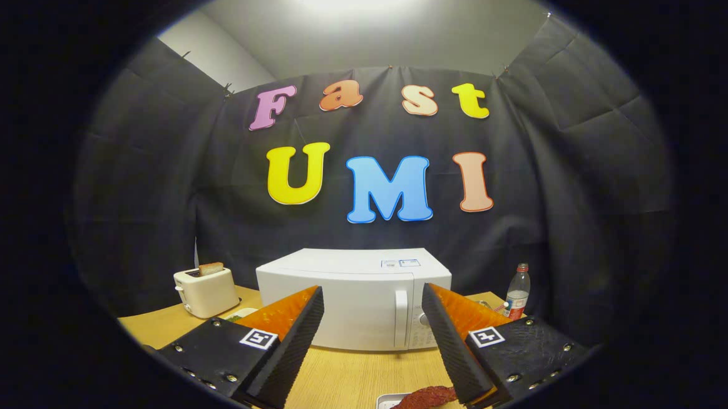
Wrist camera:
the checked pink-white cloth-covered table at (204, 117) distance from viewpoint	no checked pink-white cloth-covered table in this image
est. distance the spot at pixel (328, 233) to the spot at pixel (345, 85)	90.0 cm
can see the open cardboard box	0
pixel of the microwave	(349, 299)
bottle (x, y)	(517, 292)
